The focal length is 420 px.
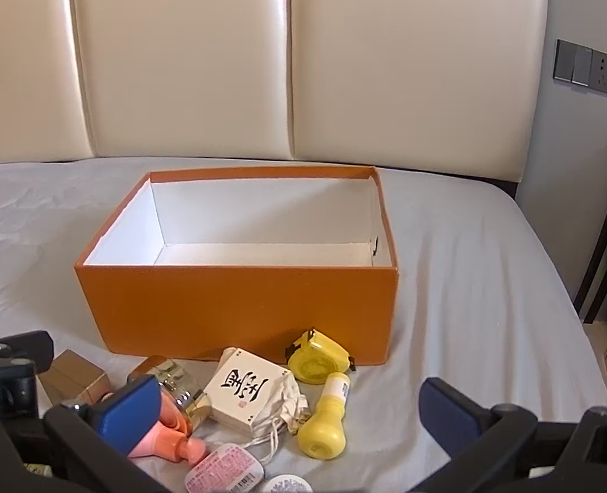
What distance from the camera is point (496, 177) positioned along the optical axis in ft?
2.53

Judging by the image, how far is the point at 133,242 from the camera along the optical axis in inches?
19.04

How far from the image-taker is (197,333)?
15.16 inches

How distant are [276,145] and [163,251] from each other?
0.35 metres

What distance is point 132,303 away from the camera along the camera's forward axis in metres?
0.37

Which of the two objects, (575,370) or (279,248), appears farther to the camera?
(279,248)

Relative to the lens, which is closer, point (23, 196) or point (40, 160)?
point (23, 196)

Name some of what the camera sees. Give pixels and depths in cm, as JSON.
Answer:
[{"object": "bed", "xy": [471, 294], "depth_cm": 48.1}]

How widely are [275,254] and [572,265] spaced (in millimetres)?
796

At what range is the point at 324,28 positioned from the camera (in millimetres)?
678

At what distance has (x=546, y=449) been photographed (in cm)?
7.5

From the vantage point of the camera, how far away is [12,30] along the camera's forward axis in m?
0.74

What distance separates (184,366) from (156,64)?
61.6 centimetres

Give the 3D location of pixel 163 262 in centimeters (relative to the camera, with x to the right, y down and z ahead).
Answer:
(-18.2, 1.9, 54.5)

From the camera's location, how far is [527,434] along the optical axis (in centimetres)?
7.3

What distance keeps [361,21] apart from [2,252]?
2.338 ft

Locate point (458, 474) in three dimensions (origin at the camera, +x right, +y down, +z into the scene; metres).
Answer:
(0.027, 0.038, 0.062)

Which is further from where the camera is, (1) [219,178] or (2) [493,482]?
(1) [219,178]
